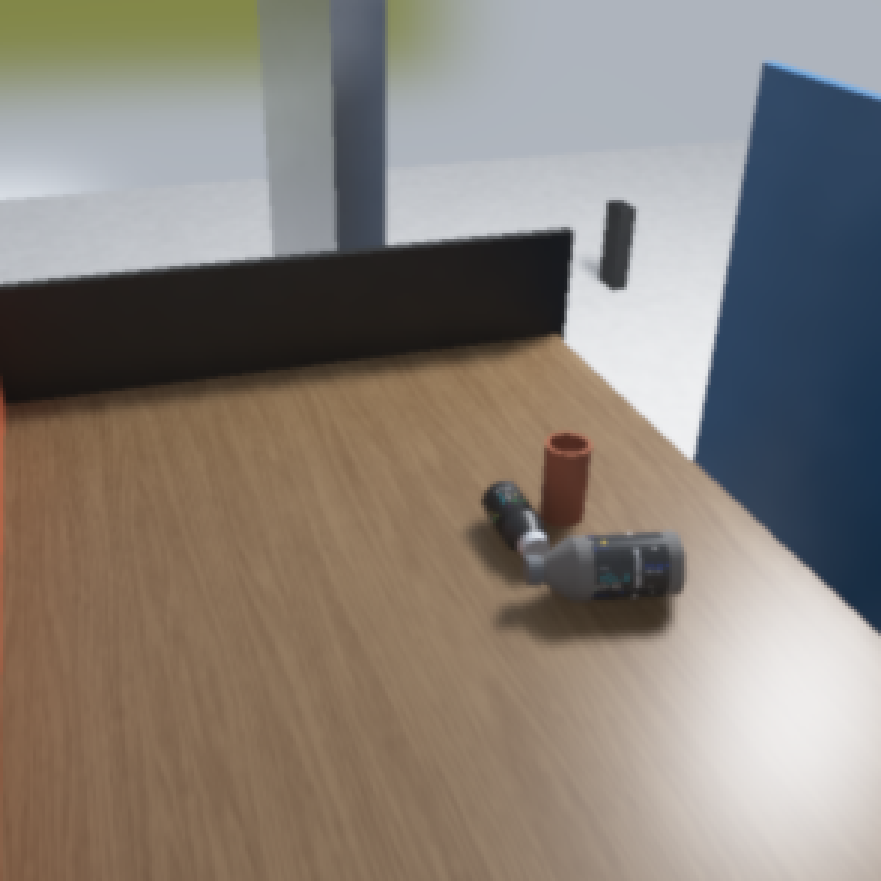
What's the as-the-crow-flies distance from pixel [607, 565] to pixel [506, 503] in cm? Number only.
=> 15.1
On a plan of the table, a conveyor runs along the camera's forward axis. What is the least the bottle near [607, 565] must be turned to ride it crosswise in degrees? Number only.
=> 8
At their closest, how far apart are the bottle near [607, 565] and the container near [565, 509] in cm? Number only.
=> 8.7
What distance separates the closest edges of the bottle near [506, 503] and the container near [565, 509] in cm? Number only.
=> 1.9
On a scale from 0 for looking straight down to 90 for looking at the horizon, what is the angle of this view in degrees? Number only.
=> 61
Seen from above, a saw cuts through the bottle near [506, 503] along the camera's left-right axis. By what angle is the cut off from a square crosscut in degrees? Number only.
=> 18
